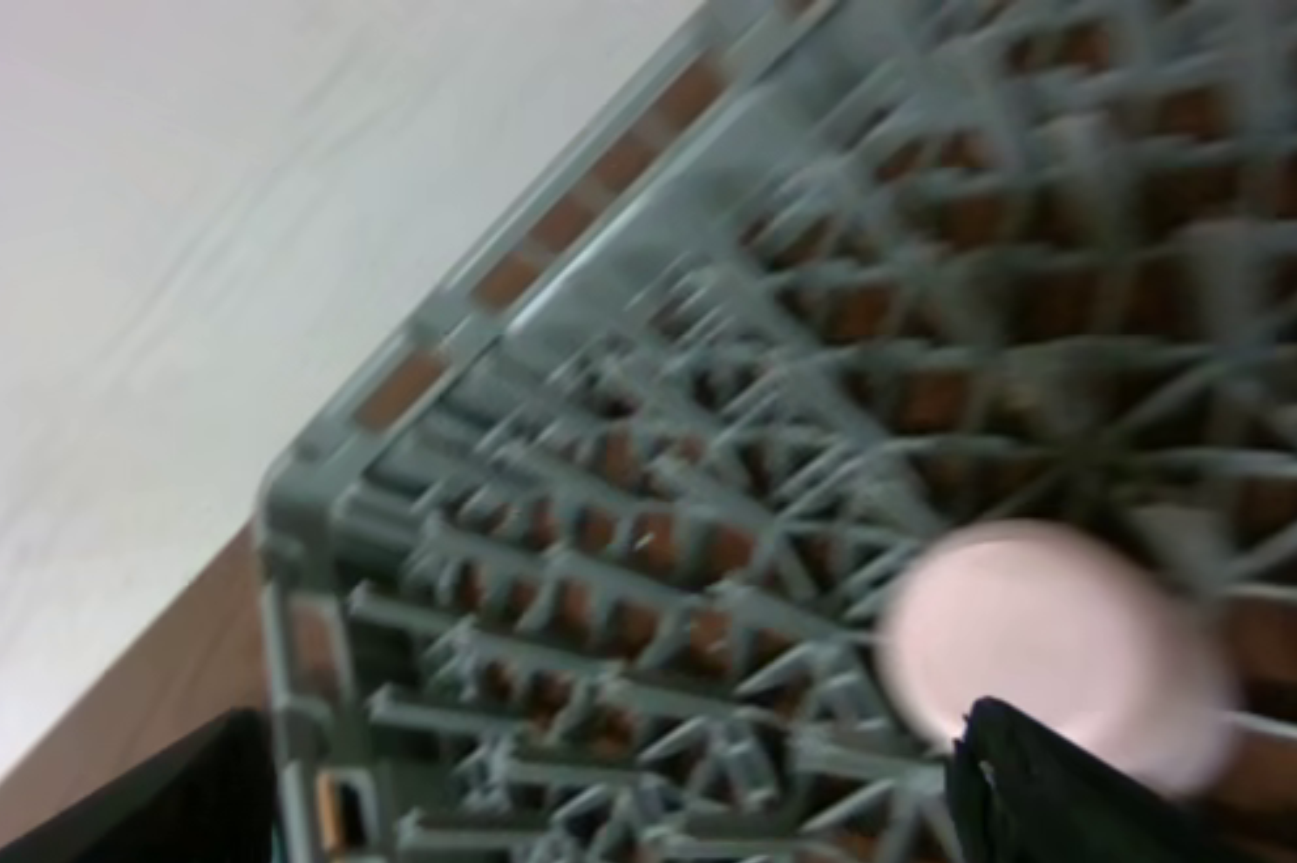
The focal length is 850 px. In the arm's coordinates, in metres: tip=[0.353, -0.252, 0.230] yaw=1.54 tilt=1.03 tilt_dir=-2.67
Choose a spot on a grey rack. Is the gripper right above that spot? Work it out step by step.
Grey rack: pixel (963, 260)
Going straight down, the gripper lands at: (1064, 824)
Error right in the image ≈ 0.004 m
Error up in the image ≈ 0.207 m
Image right, in the arm's axes = (cos(yaw), sin(yaw)) = (cos(1.54), sin(1.54)) = (0.031, 1.000)
Image up, in the arm's axes = (-sin(yaw), cos(yaw)) = (-1.000, 0.031)
Move = error right · image right + error up · image up = 0.004 · (0.031, 1.000) + 0.207 · (-1.000, 0.031) = (-0.207, 0.010) m
Goal = tip + move = (0.353, -0.252) + (-0.207, 0.010) = (0.146, -0.242) m
Distance to move = √((-0.207)² + 0.010²) = 0.207 m
Lined up (within 0.02 m)? 0.207 ≥ 0.02, so no
